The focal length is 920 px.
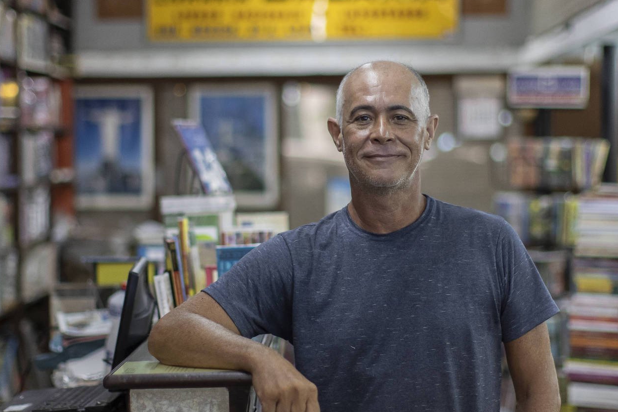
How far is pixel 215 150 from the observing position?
7931 millimetres

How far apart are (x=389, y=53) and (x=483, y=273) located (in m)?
6.13

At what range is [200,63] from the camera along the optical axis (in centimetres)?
778

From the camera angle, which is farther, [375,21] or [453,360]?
[375,21]

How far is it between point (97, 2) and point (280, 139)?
1.91 metres

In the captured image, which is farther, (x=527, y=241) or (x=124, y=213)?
(x=124, y=213)

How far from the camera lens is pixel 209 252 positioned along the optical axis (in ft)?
9.37

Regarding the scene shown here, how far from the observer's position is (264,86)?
7900 millimetres

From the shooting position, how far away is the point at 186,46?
7832 mm

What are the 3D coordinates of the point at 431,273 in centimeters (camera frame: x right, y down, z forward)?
(24, 14, 185)

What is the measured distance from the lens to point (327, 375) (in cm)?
184

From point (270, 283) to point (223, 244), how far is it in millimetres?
1106

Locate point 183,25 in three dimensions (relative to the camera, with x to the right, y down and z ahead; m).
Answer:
(-1.05, -1.50, 7.81)

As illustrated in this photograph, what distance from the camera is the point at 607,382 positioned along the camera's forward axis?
3.97 meters

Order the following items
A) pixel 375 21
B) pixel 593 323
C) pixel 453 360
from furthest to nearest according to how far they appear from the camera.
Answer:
pixel 375 21 → pixel 593 323 → pixel 453 360

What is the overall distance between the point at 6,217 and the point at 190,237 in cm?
377

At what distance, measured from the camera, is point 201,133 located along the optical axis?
3698mm

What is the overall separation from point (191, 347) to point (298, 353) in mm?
219

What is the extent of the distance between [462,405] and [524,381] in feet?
0.56

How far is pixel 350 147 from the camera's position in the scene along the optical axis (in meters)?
1.92

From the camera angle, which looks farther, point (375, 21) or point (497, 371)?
point (375, 21)

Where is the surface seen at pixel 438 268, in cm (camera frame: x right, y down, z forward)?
(26, 13, 185)

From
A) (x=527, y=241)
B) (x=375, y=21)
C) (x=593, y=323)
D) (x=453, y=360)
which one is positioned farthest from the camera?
(x=375, y=21)
